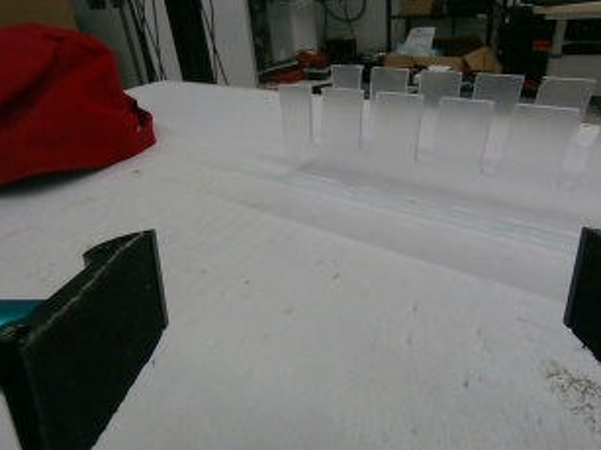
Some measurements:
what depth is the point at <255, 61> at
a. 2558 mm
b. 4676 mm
a

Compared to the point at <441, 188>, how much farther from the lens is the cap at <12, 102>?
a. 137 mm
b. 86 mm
b

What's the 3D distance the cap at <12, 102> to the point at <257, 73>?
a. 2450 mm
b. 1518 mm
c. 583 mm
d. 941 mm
a

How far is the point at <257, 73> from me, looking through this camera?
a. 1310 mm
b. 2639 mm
b

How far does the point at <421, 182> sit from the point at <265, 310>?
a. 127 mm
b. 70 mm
a

